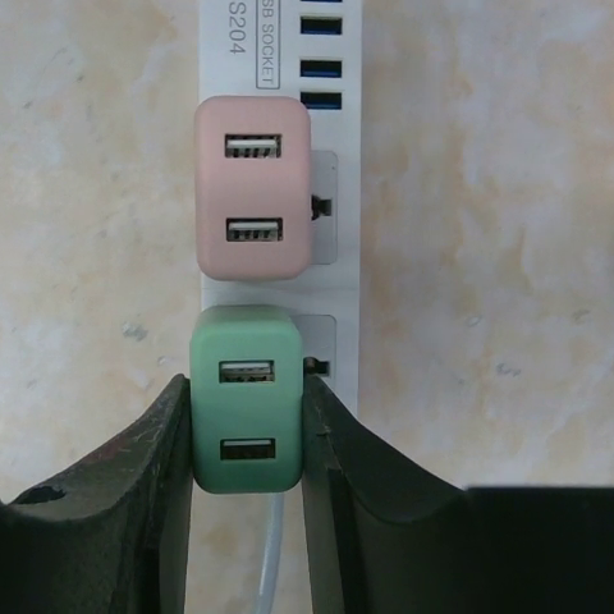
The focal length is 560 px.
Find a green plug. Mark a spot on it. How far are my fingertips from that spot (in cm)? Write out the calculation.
Where the fingertips would meet: pixel (254, 387), depth ≈ 14.9 cm
Green plug: pixel (247, 339), depth ≈ 12.7 cm
Forward = object depth - fingertip depth = 12.7 - 14.9 = -2.2 cm
Right of the fingertips ≈ -0.1 cm
Down from the fingertips ≈ -1.4 cm
Total distance = √(forward² + right² + down²) = √((-2.2)² + (-0.1)² + (-1.4)²) = 2.6 cm
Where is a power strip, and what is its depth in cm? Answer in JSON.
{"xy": [282, 45], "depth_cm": 15.9}
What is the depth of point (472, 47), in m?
0.20
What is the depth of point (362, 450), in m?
0.09
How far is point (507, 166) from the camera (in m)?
0.21
